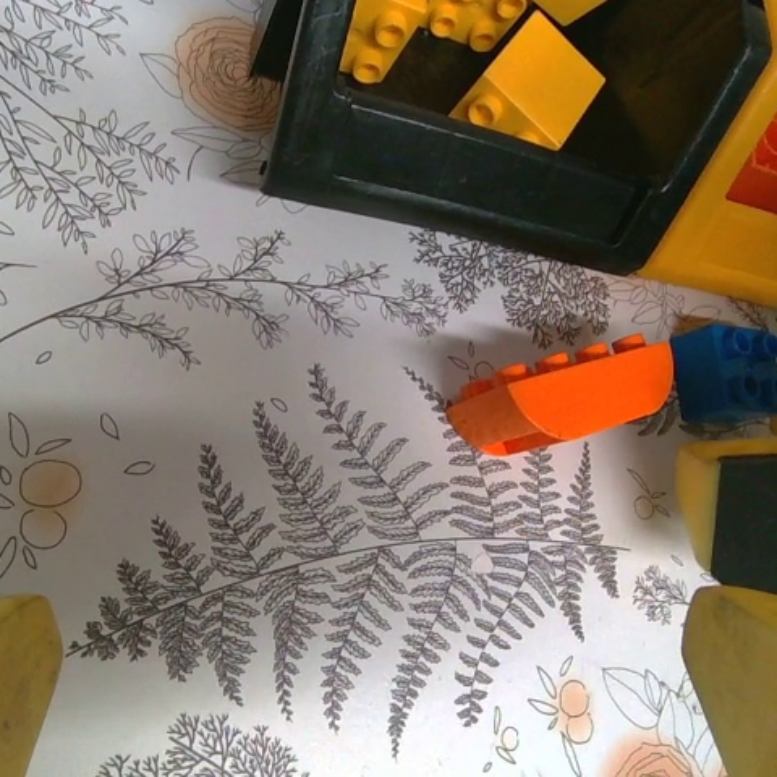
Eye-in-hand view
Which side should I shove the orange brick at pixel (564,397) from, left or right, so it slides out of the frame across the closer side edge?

Left.

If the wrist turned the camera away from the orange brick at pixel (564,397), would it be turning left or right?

Left.

